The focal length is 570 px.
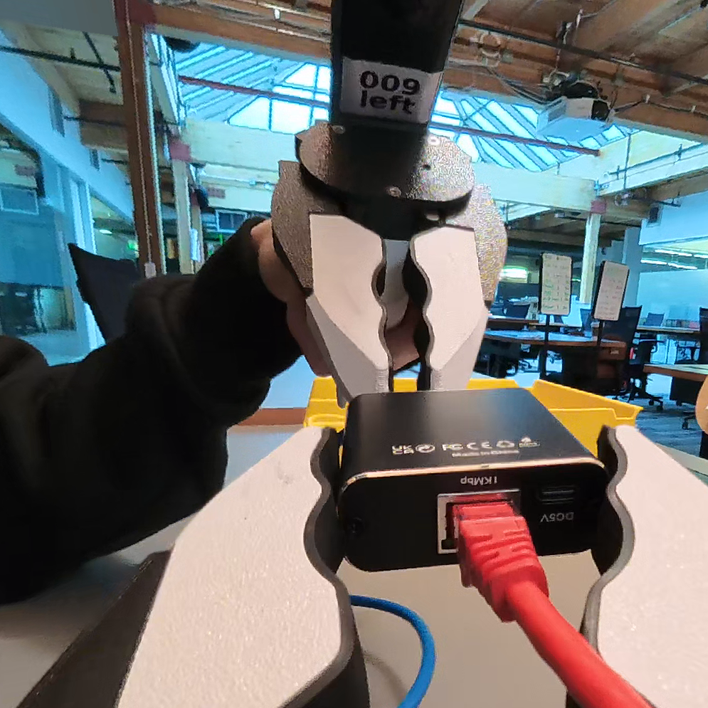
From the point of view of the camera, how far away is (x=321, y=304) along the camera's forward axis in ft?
0.687

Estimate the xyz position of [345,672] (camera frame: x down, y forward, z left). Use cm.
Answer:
(4.0, 6.7, 0.1)

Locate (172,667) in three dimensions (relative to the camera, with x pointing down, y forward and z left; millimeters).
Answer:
(39, 71, 23)

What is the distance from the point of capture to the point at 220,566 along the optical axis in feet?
0.288

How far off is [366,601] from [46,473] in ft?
0.616

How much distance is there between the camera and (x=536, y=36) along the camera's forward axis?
16.801ft

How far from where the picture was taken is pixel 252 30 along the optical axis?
5.334m

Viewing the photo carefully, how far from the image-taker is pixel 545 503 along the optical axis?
0.102 m

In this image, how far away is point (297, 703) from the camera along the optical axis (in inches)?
2.49

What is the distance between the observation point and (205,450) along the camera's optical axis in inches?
13.73

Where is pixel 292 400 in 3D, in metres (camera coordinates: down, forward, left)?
(0.083, 0.965, 0.093)

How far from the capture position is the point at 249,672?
0.225 feet

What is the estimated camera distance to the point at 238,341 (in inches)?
12.99
